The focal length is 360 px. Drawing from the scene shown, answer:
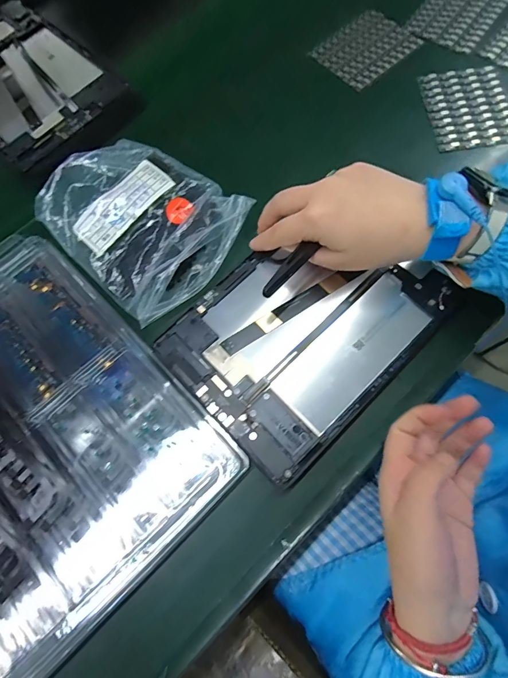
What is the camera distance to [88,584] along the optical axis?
9.40 inches

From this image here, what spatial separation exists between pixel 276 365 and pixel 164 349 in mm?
90

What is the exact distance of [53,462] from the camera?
10.18 inches

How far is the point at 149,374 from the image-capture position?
0.288 m

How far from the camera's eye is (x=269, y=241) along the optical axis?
28.4cm

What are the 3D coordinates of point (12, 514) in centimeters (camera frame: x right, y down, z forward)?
(-16.4, 12.0, 24.8)

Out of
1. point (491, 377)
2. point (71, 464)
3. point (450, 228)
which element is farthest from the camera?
point (491, 377)

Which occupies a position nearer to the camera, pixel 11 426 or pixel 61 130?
pixel 11 426

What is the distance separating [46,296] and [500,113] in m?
0.468

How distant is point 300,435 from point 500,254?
17.9 centimetres

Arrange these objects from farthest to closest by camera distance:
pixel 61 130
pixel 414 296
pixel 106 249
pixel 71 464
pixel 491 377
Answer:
1. pixel 491 377
2. pixel 61 130
3. pixel 106 249
4. pixel 414 296
5. pixel 71 464

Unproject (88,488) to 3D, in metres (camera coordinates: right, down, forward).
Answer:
(-0.117, 0.106, 0.258)

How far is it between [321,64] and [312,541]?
0.540m

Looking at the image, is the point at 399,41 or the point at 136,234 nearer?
the point at 136,234

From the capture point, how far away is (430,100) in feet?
1.240

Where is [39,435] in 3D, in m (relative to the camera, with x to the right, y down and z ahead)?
(-0.155, 0.069, 0.264)

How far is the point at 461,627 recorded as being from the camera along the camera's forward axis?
0.207 meters

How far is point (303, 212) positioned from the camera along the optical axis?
24.9cm

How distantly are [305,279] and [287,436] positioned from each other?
128mm

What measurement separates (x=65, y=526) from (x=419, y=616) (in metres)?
0.232

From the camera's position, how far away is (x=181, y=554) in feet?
0.891

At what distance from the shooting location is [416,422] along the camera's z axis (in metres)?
0.248

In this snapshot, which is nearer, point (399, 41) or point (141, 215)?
point (141, 215)
